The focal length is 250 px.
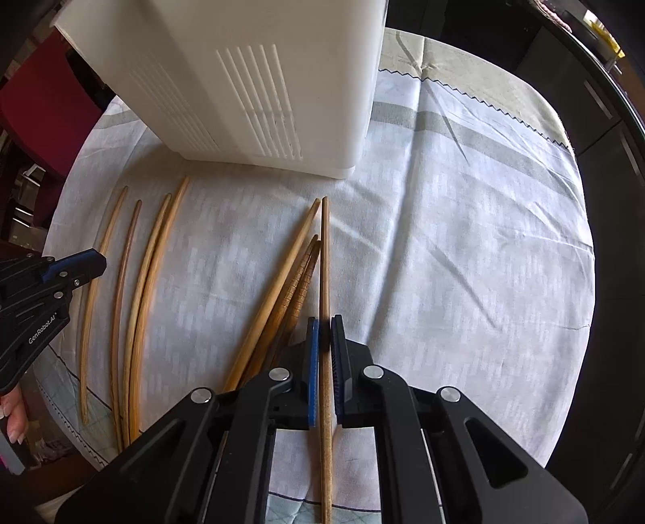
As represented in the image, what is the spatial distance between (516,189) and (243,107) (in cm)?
19.2

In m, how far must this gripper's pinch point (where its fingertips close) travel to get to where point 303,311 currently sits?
0.016

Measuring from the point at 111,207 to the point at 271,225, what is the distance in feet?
0.531

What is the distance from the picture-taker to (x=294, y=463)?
11.8 cm

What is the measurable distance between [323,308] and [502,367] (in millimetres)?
127

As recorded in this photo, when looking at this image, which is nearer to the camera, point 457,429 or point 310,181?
point 457,429

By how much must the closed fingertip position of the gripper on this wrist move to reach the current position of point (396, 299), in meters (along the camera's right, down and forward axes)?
(0.041, -0.018, 0.003)

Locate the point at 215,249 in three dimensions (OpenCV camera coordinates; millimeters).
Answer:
(-65, -10, 144)

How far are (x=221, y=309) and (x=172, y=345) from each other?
0.046 meters

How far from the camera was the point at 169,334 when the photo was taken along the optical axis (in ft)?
0.449

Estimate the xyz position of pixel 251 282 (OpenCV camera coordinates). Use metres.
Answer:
(-0.040, 0.010, 0.139)

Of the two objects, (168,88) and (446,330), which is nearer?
(168,88)

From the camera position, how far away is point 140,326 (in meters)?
0.136

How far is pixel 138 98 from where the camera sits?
0.083 meters

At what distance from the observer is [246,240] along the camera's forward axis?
0.472 ft

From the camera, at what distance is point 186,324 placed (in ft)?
0.451

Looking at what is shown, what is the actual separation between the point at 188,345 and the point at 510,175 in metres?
0.262

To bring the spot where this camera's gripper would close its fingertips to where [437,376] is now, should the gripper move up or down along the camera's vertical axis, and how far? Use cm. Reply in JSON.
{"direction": "down", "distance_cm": 2.8}

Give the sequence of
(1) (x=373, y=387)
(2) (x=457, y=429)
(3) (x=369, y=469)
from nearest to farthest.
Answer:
(2) (x=457, y=429) → (1) (x=373, y=387) → (3) (x=369, y=469)

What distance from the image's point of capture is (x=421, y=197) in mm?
142

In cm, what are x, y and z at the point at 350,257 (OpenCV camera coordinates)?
(1.7, -0.5, 13.8)

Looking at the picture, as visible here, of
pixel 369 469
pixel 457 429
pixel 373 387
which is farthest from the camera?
pixel 369 469

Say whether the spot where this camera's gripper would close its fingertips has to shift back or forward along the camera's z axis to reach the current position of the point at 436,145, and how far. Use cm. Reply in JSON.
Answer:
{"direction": "forward", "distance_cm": 1.9}

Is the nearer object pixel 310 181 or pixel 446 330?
pixel 446 330

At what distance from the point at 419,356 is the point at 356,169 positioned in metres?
0.118

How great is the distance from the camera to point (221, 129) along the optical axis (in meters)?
0.111

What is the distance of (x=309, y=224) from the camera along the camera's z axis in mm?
141
